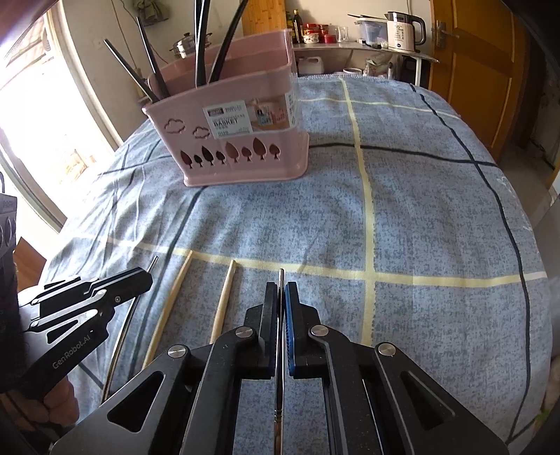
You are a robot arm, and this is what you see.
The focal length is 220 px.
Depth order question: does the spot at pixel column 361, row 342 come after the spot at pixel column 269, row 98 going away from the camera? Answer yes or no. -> No.
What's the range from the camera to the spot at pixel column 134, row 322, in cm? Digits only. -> 14.6
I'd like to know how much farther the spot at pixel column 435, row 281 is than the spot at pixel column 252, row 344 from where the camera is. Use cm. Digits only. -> 5.0
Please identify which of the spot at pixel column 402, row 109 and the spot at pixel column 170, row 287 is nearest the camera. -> spot at pixel column 170, row 287
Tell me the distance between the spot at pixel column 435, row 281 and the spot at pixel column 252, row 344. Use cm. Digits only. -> 13.1
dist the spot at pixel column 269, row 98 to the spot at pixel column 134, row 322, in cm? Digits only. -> 21.6
